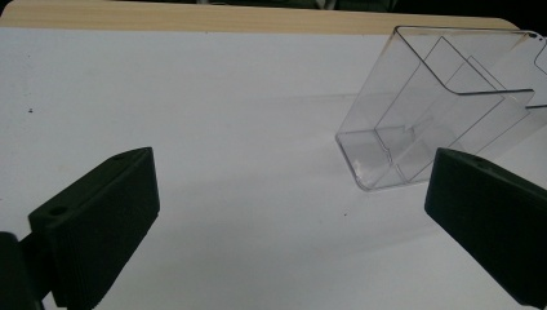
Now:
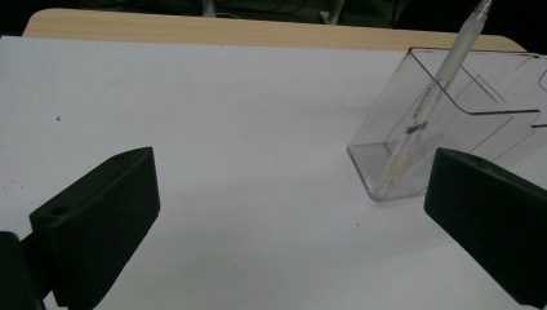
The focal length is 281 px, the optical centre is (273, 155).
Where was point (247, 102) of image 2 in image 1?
[231, 91]
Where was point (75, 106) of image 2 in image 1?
[50, 98]
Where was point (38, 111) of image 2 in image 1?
[9, 104]
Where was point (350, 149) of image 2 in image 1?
[338, 136]
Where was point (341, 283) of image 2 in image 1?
[328, 275]
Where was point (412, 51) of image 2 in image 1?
[398, 29]
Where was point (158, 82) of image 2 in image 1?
[138, 71]
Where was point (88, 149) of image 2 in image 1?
[63, 142]
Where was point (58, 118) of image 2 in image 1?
[31, 110]
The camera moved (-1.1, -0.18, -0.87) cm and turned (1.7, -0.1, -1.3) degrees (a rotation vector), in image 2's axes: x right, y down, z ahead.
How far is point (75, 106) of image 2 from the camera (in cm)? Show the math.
Same point in image 1: (50, 98)
Lens distortion: small
Corrected for the turn = (50, 98) rotated by (-1.7, 0.1, 1.3) degrees = (53, 102)
Shift in x = 53 - 75 = -22 px
Pixels from centre = 53 - 273 = -220 px
Depth = (focal length · move right - pixels from centre · move ahead) / shift = (281 · (-1.1) - (-220) · (-0.87)) / (-22) = (-309.1 - 191.4) / (-22) = -500.5 / (-22) = 22.8 cm
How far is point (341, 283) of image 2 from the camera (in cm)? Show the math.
Same point in image 1: (328, 275)
Lens distortion: small
Corrected for the turn = (328, 275) rotated by (-1.7, 0.1, 1.3) degrees = (326, 286)
Shift in x = 326 - 341 = -15 px
Pixels from centre = 326 - 273 = 53 px
Depth = (focal length · move right - pixels from centre · move ahead) / shift = (281 · (-1.1) - 53 · (-0.87)) / (-15) = (-309.1 - (-46.11)) / (-15) = -262.99 / (-15) = 17.5 cm
